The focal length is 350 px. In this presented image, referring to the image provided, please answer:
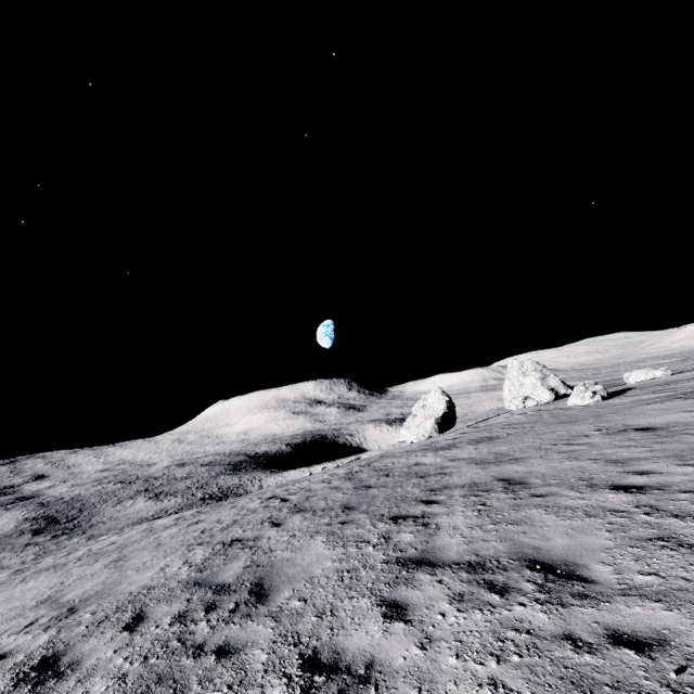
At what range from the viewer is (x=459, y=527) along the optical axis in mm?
6059

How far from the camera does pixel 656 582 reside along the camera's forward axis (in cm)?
348

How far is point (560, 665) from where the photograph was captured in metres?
2.81

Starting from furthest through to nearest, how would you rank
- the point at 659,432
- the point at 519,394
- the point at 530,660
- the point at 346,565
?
the point at 519,394
the point at 659,432
the point at 346,565
the point at 530,660

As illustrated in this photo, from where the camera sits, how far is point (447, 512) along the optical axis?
695cm

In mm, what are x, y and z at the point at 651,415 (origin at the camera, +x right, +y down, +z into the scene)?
(10594, 2398, 12086)

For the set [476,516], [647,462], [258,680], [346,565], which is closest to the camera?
[258,680]

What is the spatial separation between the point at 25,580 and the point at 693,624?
16.1 m

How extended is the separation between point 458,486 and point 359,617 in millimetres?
5250

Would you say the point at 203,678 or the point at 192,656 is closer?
the point at 203,678

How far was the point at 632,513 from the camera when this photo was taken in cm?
507

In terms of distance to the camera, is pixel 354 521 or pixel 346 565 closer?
pixel 346 565

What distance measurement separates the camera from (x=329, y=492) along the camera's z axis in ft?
40.2

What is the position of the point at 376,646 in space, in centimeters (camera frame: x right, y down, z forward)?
(30, 306, 354)

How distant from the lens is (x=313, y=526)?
8172 mm

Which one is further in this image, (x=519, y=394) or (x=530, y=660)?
(x=519, y=394)

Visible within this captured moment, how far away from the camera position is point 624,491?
19.5 feet

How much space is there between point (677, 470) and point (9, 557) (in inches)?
2636

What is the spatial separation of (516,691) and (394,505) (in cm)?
583

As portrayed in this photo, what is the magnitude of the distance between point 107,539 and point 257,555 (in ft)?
75.7

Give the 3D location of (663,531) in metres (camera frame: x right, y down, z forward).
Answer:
(3.99, 2.33, 4.38)

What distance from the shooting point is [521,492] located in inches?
281

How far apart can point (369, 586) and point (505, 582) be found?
1794 mm
